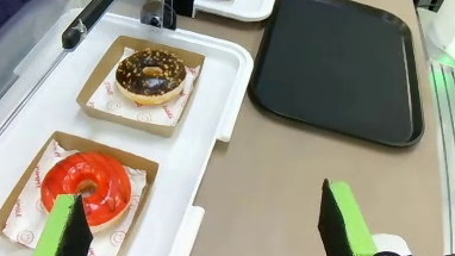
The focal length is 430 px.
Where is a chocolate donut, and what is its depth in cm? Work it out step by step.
Pixel: (150, 76)
Edge pixels: (116, 76), (185, 76)
Span in the image = 185 - 116 = 69 px
Real span: about 9.0 cm
Distance from the camera = focal length * real span / span in the image = 430 * 9.0 / 69 = 56.1 cm
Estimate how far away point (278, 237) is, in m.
0.431
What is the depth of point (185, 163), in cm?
49.6
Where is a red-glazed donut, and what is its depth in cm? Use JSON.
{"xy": [94, 175], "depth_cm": 43.6}
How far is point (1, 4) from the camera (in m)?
0.659
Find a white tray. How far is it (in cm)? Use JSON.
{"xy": [250, 5], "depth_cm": 74.5}
